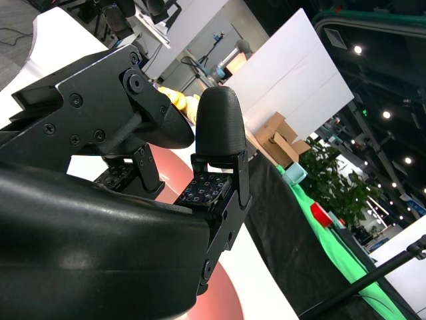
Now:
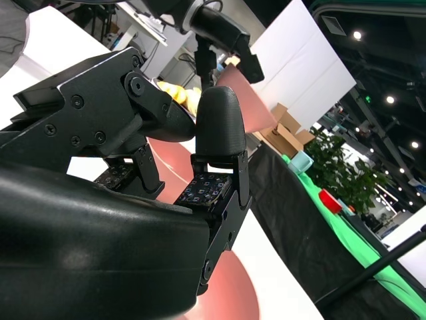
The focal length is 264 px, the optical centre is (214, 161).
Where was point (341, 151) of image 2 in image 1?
[336, 162]
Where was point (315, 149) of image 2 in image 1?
[310, 159]
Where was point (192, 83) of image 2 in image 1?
[193, 86]
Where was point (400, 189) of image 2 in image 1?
[391, 203]
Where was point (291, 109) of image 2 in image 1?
[289, 118]
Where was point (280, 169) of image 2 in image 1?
[274, 179]
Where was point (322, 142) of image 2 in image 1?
[317, 152]
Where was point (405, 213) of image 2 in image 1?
[395, 226]
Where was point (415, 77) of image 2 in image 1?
[412, 95]
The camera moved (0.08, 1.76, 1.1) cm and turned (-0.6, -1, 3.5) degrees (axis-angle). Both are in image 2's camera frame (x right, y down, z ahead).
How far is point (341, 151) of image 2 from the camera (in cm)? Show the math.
Same point in image 1: (336, 162)
Lens distortion: small
With the camera's turn undone = (336, 162) rotated by (0.6, 1, -3.5) degrees = (341, 152)
Parallax in y = 152 − 151 = 1 px, too small to triangulate
Estimated depth ≈ 409.9 cm
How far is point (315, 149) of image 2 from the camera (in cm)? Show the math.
Same point in image 1: (310, 159)
Lens distortion: small
With the camera's turn undone = (310, 159) rotated by (0.6, 1, -3.5) degrees = (315, 150)
Parallax in y = 150 − 149 = 1 px, too small to triangulate
Estimated depth ≈ 418.2 cm
